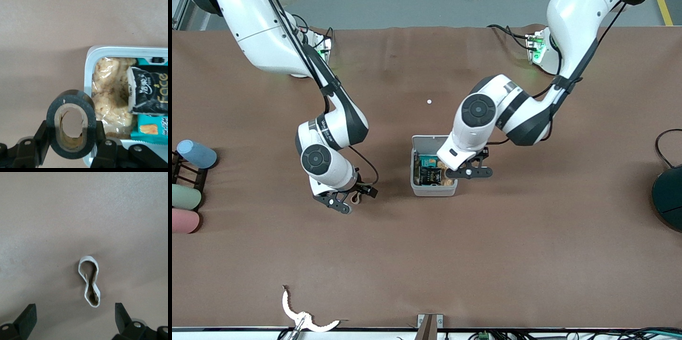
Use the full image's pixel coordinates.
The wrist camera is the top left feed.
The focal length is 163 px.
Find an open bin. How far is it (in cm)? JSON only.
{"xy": [89, 63], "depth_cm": 16.6}
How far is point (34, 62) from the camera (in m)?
0.286
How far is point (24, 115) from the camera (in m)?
0.311
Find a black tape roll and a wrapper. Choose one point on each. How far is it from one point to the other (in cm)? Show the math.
Black tape roll: at (71, 124), depth ≈ 31.2 cm
Wrapper: at (165, 95), depth ≈ 16.2 cm
Offset in the image plane ≈ 12.7 cm
Depth offset = 31.2 - 16.2 = 15.0 cm
Total distance = √(offset in the image plane² + depth offset²) = √(12.7² + 15.0²) = 19.7 cm
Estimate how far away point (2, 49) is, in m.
0.281
